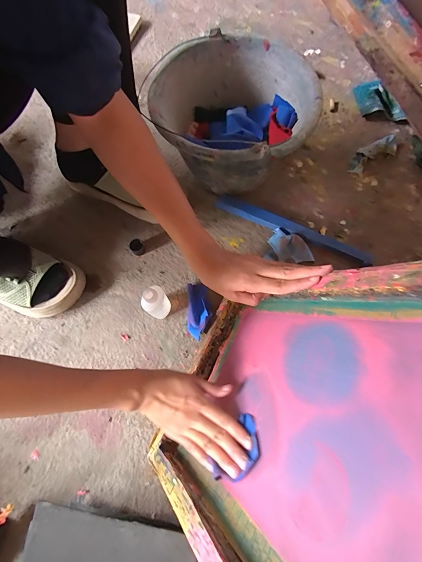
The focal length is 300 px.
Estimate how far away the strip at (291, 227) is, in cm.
54.0
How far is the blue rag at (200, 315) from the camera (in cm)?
49.1
